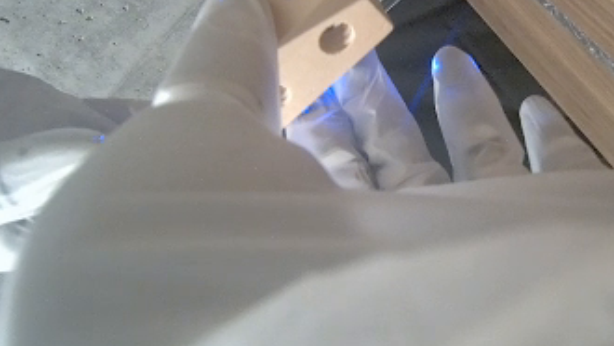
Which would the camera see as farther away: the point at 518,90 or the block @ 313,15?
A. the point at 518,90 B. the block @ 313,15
A
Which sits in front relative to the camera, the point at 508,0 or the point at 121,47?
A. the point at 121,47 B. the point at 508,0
B
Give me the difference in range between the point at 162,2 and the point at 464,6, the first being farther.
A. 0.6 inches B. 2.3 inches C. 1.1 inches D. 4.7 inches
D
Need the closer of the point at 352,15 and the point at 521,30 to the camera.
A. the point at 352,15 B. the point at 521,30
A
